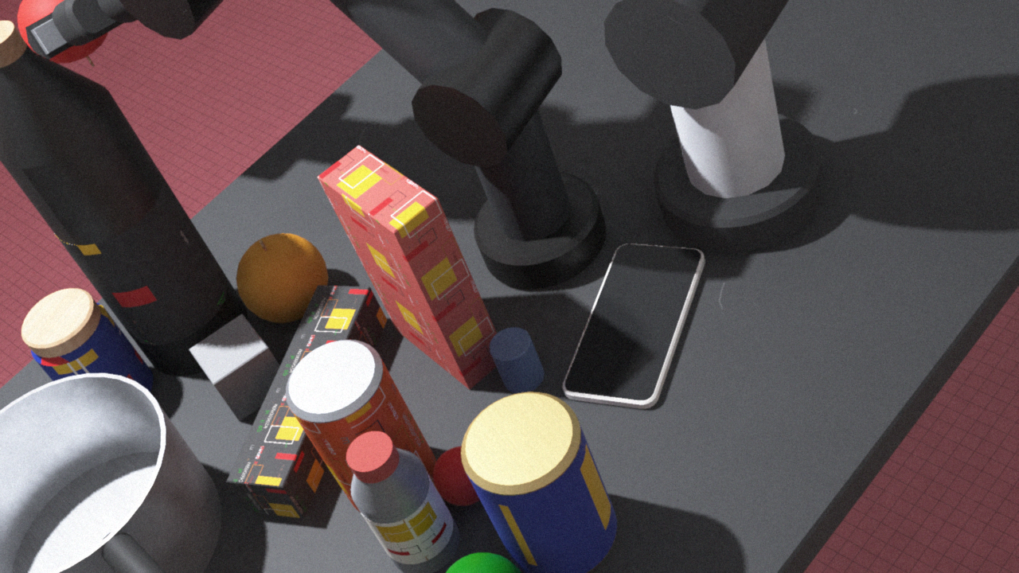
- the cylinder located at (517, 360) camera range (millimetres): 941
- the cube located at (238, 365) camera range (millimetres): 997
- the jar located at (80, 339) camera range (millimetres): 996
